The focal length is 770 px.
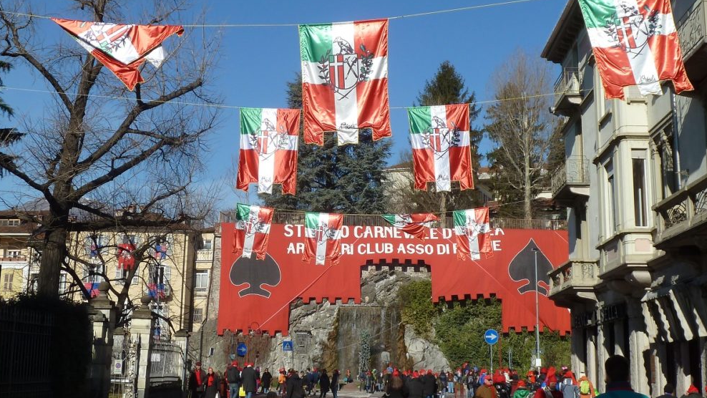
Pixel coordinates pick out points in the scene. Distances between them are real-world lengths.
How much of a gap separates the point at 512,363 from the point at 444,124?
2585 cm

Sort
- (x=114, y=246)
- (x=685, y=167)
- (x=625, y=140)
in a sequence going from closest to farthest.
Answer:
(x=685, y=167) < (x=625, y=140) < (x=114, y=246)

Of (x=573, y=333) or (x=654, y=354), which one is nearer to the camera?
(x=654, y=354)

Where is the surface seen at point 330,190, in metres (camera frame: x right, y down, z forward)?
(-1.69, -0.62, 57.82)

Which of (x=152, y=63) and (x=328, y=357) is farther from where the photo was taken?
(x=328, y=357)

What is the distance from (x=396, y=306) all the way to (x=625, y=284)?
93.5 ft

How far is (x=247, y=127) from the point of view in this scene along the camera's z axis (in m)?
21.5

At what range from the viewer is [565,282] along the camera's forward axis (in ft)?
91.0

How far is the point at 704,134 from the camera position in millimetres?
17617

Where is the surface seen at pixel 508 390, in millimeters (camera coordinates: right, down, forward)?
(4659, 5756, 23224)

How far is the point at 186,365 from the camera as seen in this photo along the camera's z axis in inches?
1124

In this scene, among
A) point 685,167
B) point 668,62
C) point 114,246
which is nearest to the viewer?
point 668,62

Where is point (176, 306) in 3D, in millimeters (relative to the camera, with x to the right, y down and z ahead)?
(-15041, 9146, 65713)

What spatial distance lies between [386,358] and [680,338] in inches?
1270

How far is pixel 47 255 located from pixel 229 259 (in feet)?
67.2

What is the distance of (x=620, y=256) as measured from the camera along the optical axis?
72.0ft

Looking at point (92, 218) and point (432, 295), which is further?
point (432, 295)

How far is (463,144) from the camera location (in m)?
21.7

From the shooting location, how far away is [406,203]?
63200 millimetres

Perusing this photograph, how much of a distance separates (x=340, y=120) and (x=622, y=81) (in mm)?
6207

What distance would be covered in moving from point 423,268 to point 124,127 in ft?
99.1

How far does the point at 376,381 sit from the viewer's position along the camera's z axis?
1834 inches

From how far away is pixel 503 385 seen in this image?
19.3 metres
